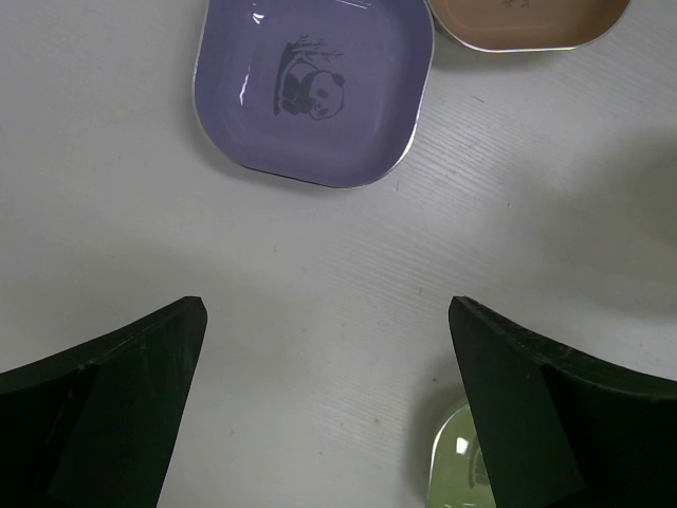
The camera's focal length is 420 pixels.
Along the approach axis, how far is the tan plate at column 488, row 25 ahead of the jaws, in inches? About 9.1 inches.
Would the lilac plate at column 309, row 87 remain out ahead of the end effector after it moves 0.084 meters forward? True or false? True.
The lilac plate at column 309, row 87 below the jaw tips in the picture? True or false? False.
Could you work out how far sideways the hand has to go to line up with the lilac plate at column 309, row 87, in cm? 1.6 centimeters to the left.
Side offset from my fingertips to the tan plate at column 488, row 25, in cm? 11.1 centimeters to the right.
